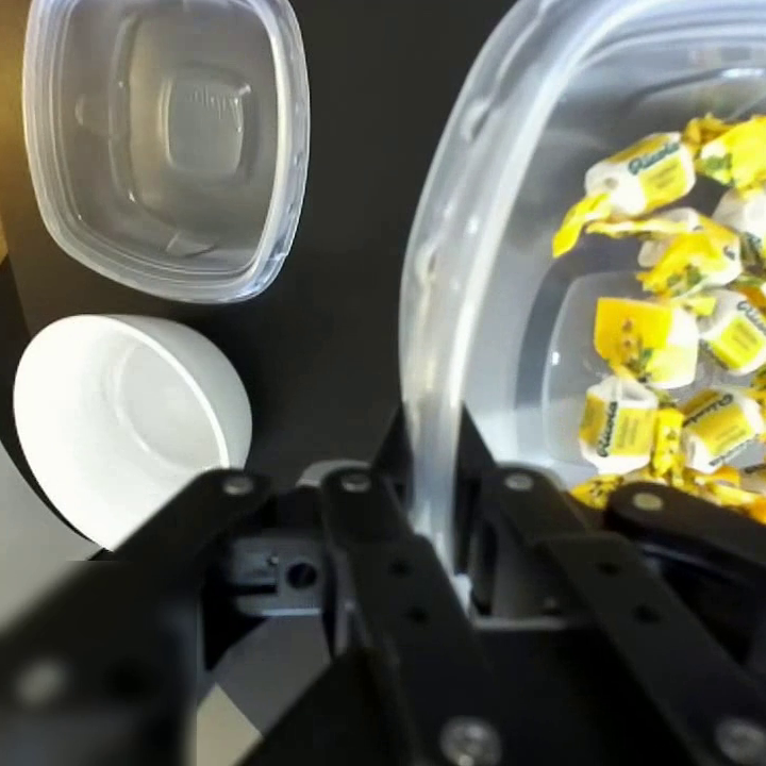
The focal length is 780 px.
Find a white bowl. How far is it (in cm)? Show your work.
Location: (130, 416)
Edge pixels: (32, 468), (218, 349)
Size in pixels = sqrt((218 - 32)^2 + (468 - 349)^2) = 221 px
Physical size: about 14.4 cm
Distance from the camera = focal length * physical size / size in pixels = 780 * 14.4 / 221 = 50.8 cm
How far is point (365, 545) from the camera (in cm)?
10.6
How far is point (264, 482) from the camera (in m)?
0.12
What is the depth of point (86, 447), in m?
0.52
